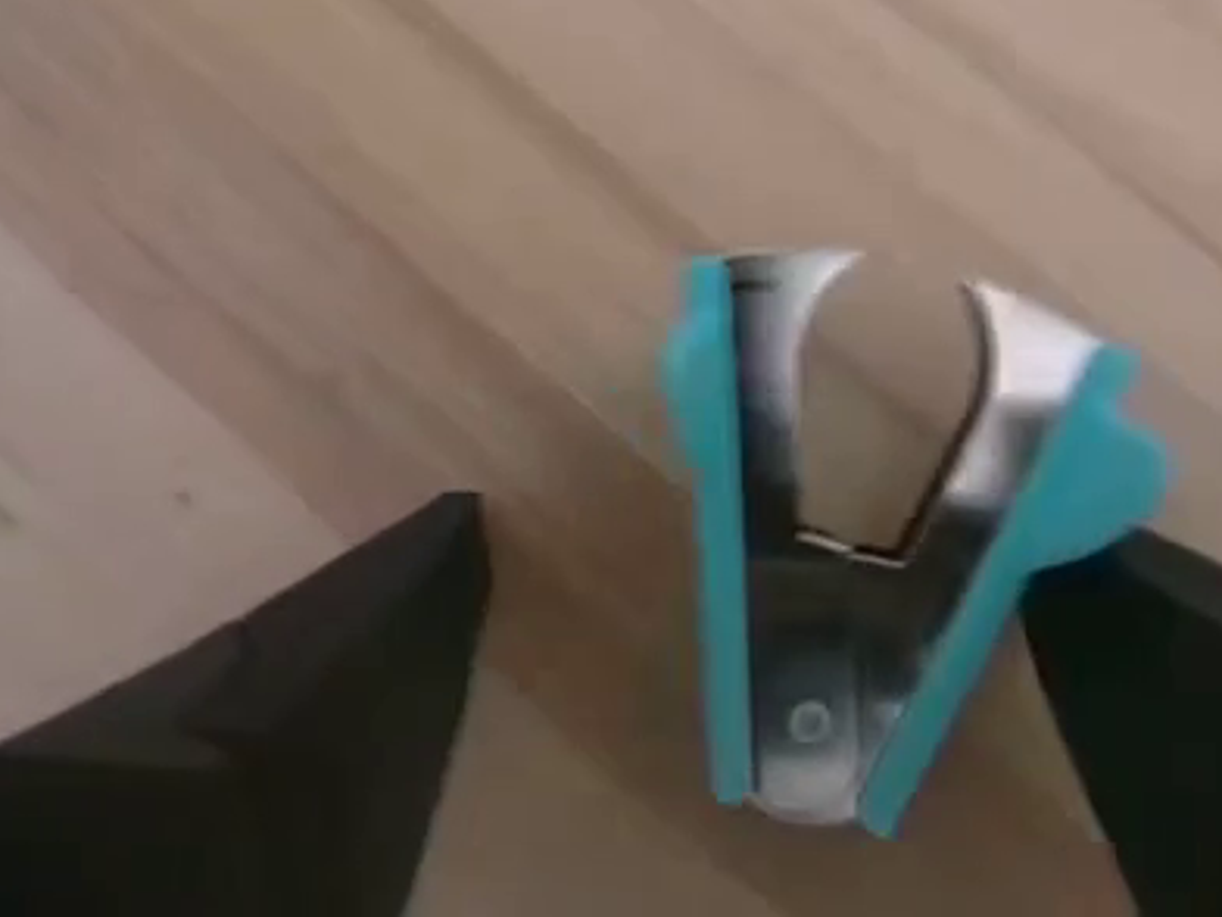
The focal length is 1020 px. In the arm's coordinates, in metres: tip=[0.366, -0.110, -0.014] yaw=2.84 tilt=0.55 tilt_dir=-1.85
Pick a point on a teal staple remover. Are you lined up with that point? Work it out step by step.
Teal staple remover: at (849, 631)
Spot straight below the gripper: (754, 533)
Offset right in the picture ≈ 0.006 m
Offset up in the picture ≈ -0.009 m
Picture right, in the arm's axes = (cos(yaw), sin(yaw)) = (cos(2.84), sin(2.84)) = (-0.955, 0.297)
Picture up, in the arm's axes = (-sin(yaw), cos(yaw)) = (-0.297, -0.955)
Move = offset right × picture right + offset up × picture up = 0.006 × (-0.955, 0.297) + (-0.009) × (-0.297, -0.955) = (-0.003, 0.010) m
Target = tip + move = (0.366, -0.110) + (-0.003, 0.010) = (0.363, -0.100) m
Distance to move = √((-0.003)² + 0.010²) = 0.010 m
Lined up (within 0.02 m)? 0.010 < 0.02, so yes
